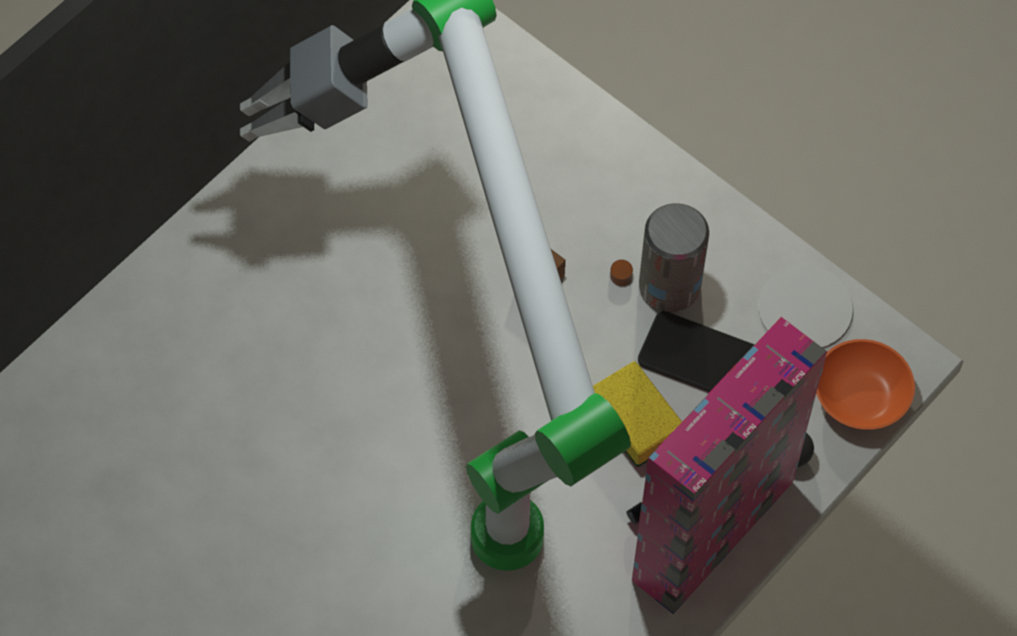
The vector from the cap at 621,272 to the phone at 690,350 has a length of 0.11 meters.
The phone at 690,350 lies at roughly 2.71 meters from the camera.
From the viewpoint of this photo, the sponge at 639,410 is 2.65 meters away.
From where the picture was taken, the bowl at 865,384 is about 2.69 meters away.
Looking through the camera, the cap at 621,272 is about 2.74 meters away.
